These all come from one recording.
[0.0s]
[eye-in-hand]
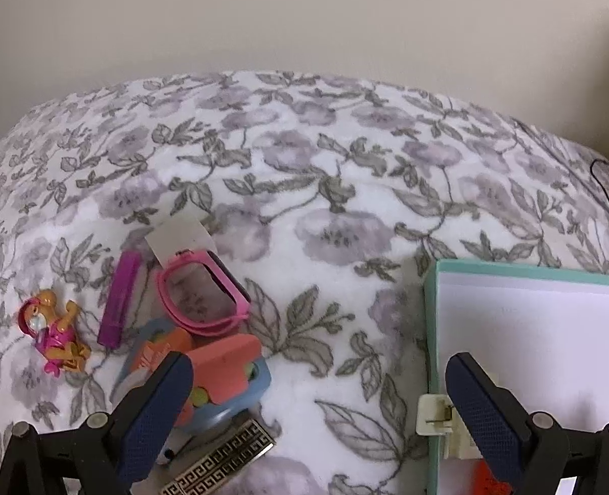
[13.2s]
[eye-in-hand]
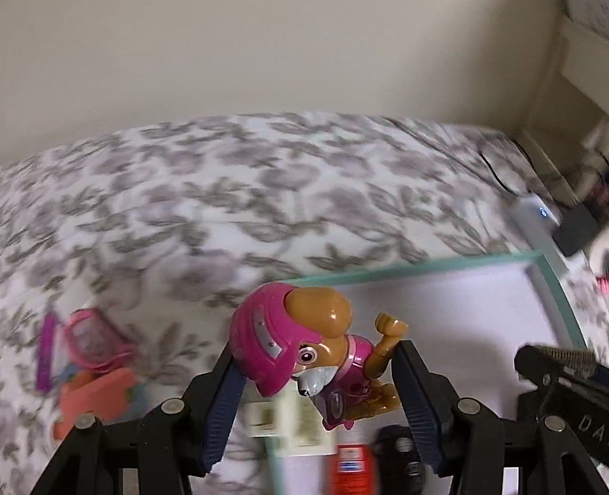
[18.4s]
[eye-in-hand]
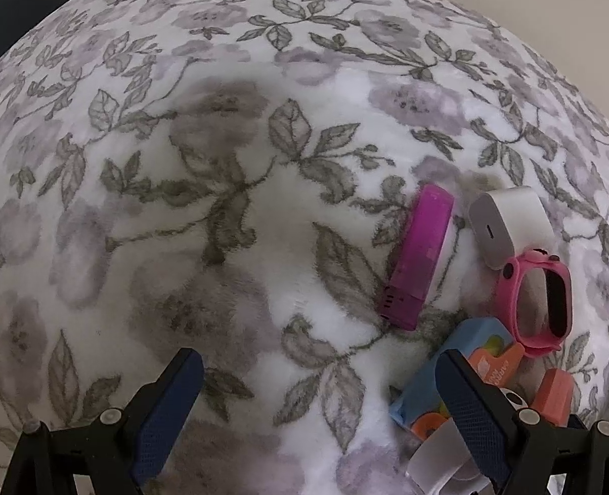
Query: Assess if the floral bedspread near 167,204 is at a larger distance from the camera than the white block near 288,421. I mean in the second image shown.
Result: Yes.
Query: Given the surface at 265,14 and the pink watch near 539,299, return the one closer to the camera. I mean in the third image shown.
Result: I'd say the pink watch near 539,299.
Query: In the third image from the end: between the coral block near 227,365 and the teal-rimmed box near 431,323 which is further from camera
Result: The teal-rimmed box, I'd say.
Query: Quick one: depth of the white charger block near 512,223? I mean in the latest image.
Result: It's 13.6 centimeters away.
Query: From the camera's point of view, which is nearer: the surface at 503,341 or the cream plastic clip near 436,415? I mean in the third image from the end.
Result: The nearer one is the cream plastic clip near 436,415.
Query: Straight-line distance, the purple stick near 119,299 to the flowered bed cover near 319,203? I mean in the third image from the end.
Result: approx 17.8 centimeters
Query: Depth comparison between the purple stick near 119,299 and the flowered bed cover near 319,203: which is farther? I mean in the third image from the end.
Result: The flowered bed cover, by depth.
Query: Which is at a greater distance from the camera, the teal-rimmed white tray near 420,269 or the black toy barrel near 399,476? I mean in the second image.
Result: It would be the teal-rimmed white tray.
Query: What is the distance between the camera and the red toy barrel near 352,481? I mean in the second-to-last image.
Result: The depth is 15.2 centimeters.
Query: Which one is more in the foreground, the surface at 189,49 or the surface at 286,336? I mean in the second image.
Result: The surface at 286,336 is closer to the camera.
